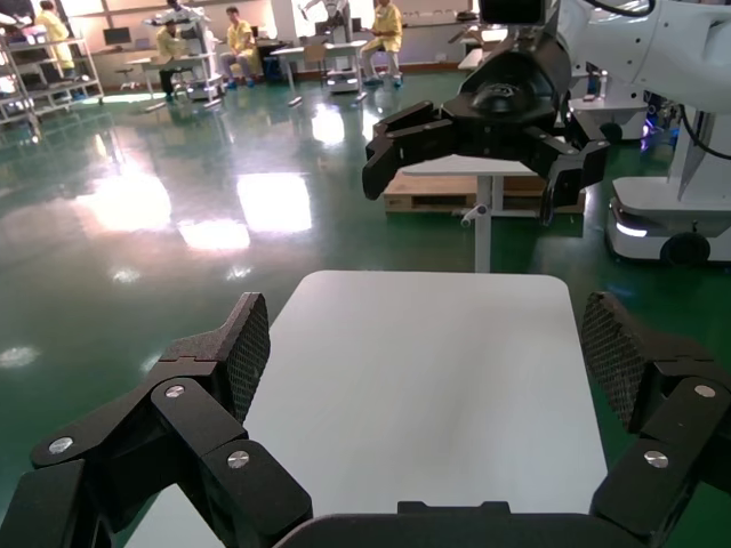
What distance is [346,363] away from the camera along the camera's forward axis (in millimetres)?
850

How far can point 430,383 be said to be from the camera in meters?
0.80

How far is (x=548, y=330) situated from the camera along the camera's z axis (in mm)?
905

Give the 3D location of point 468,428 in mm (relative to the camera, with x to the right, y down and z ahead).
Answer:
(150, 225, 713)

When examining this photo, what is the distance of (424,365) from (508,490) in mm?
255

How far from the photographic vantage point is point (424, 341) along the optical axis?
0.89 meters

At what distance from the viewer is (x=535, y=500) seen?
24.00 inches

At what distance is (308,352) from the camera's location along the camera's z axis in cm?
87.9

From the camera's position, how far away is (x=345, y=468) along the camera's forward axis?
0.66 m

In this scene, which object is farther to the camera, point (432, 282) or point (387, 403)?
point (432, 282)

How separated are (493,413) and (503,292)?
341mm

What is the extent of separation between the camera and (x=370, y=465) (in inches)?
26.26

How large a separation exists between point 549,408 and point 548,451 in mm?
82

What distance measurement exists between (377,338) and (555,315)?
348 mm

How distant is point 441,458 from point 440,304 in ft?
1.24

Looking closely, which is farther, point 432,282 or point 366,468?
point 432,282

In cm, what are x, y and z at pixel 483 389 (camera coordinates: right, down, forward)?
(18.8, 18.4, 77.9)

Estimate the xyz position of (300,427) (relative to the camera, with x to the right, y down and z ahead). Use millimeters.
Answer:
(-94, 226, 730)

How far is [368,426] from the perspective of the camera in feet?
2.38

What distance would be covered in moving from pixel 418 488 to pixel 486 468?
9.6 cm

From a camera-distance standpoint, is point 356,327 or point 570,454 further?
point 356,327
